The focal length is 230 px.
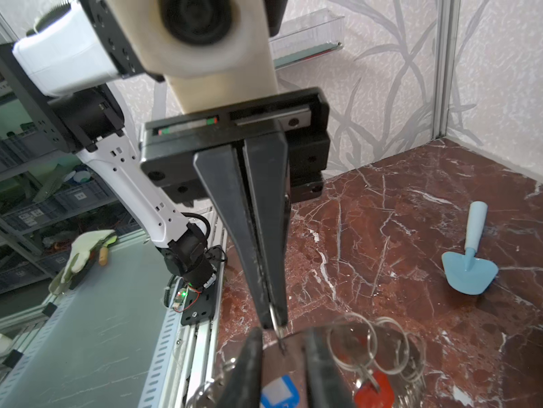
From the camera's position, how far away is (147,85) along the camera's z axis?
0.626 m

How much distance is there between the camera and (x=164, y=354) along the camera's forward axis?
1.447 ft

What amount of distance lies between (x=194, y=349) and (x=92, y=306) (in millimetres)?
371

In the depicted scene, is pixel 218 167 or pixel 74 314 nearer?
pixel 218 167

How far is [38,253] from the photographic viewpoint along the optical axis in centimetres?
222.4

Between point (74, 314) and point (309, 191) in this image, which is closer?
point (309, 191)

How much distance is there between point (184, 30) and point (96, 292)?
0.797 meters

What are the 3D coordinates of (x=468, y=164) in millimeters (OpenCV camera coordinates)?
(501, -93, 560)

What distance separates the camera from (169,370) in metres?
0.412

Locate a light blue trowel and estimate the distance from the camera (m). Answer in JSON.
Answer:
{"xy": [471, 269], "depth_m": 0.367}

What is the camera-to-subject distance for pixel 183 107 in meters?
0.120

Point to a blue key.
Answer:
(278, 392)

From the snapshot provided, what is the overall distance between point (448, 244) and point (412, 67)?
504mm

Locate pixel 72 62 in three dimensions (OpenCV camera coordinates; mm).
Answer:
(-184, -123, 222)

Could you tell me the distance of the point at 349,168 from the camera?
0.797 m

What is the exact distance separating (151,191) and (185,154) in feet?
1.136

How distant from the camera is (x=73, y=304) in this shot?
651 millimetres

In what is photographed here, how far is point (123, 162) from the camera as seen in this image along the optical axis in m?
0.379

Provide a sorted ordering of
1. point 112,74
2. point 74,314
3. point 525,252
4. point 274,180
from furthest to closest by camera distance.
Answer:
point 74,314 > point 525,252 > point 112,74 > point 274,180
